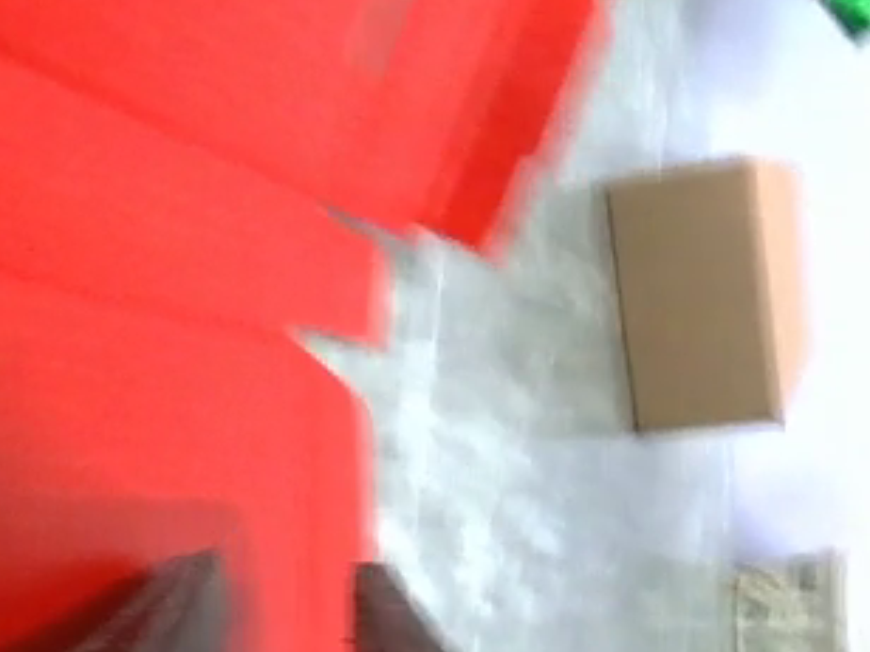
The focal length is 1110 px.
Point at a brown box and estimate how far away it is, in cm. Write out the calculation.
Position in the image: (701, 232)
Endpoints: (698, 167), (730, 422)
Size in the image = √((730 - 698)² + (422 - 167)²) = 257 px
True size ≈ 8.9 cm
Distance = focal length × true size / size in the image = 1110 × 8.9 / 257 = 38.4 cm
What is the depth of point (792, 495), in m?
0.651
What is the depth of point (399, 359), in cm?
22.9
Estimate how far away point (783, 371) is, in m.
0.392
